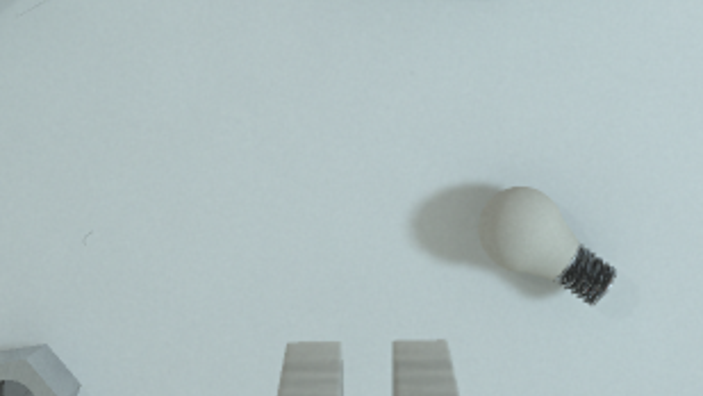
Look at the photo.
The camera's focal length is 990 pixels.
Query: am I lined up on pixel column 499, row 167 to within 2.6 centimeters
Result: No
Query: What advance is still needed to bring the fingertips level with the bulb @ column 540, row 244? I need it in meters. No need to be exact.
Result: 0.09 meters
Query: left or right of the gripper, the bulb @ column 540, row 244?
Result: Right
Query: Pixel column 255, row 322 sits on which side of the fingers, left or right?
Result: Left
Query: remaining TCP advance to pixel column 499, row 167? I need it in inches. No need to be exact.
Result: 4 inches
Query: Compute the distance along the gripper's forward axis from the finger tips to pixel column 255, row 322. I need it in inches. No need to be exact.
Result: 4 inches
